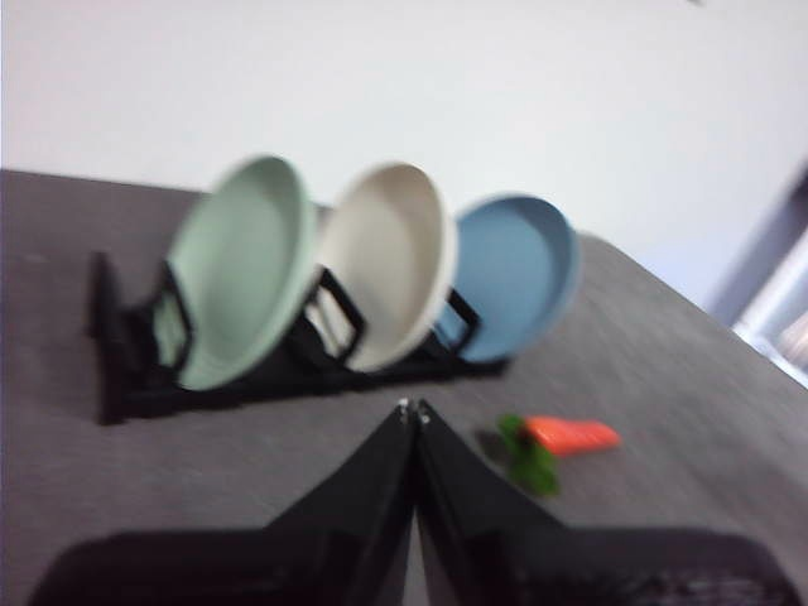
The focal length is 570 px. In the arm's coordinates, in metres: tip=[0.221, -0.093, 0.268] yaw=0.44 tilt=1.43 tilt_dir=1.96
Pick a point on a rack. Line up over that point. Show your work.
Rack: pixel (139, 378)
Going straight down, the gripper lands: below the picture
Error right in the picture: about -0.146 m
Error up in the picture: about 0.264 m
Picture right, in the arm's axes = (cos(yaw), sin(yaw)) = (cos(0.44), sin(0.44)) = (0.905, 0.426)
Picture up, in the arm's axes = (-sin(yaw), cos(yaw)) = (-0.426, 0.905)
Move = error right * picture right + error up * picture up = -0.146 * (0.905, 0.426) + 0.264 * (-0.426, 0.905) = (-0.245, 0.177) m
Target = tip + move = (0.221, -0.093) + (-0.245, 0.177) = (-0.024, 0.084) m
Distance to move = sqrt((-0.245)^2 + 0.177^2) = 0.302 m
Lined up before the move (within 0.02 m)? 0.302 >= 0.02, so no
